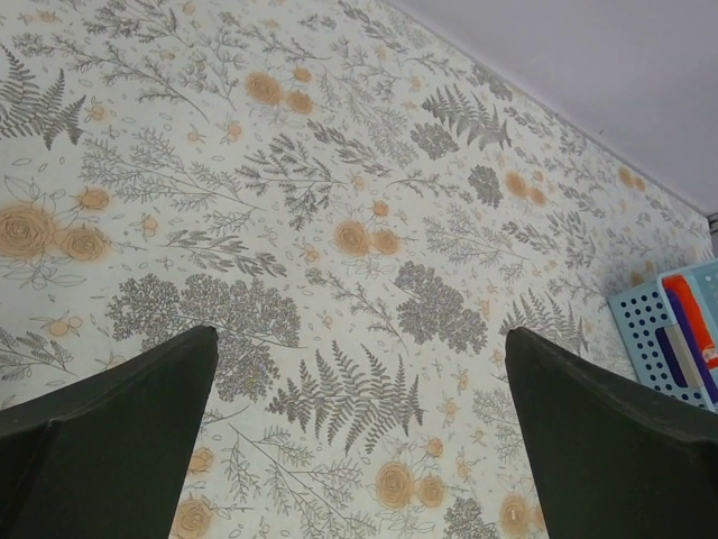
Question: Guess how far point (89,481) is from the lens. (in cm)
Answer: around 8.3 cm

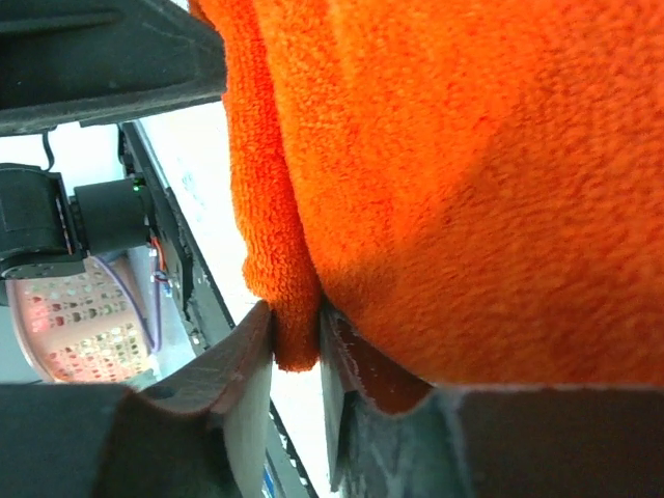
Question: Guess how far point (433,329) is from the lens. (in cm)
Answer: around 9.5 cm

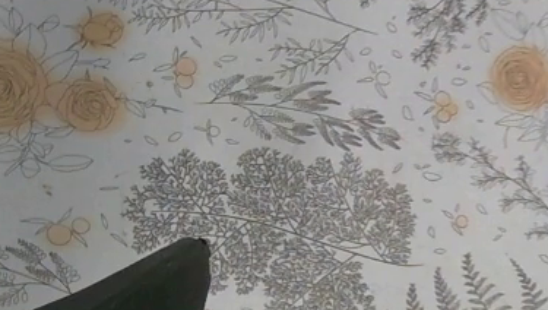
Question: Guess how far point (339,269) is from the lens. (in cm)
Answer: around 34.8 cm

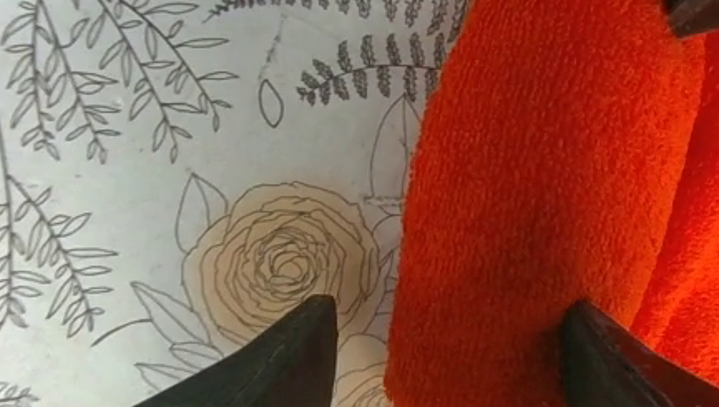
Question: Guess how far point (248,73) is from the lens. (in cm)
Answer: around 14.7 cm

